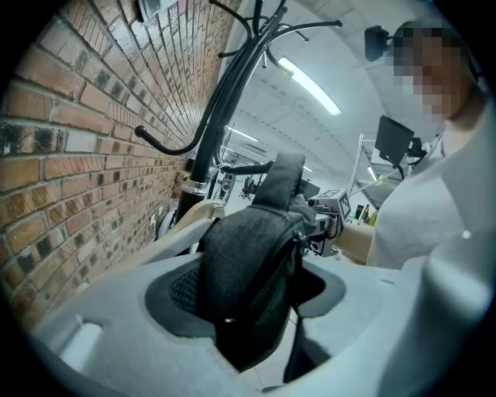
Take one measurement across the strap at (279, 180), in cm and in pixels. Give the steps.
True span ≈ 3.1 cm
Edges: (267, 174), (296, 189)
Span in the image = √((296 − 267)² + (189 − 174)²) = 33 px
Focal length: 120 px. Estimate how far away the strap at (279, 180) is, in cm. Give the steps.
Distance from the camera = focal length × true span ÷ span in the image = 120 × 3.1 ÷ 33 = 11.3 cm
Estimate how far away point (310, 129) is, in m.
2.671
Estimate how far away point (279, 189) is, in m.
0.105
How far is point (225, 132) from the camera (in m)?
0.192
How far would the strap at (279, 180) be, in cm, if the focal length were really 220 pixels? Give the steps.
Distance from the camera = focal length × true span ÷ span in the image = 220 × 3.1 ÷ 33 = 20.7 cm
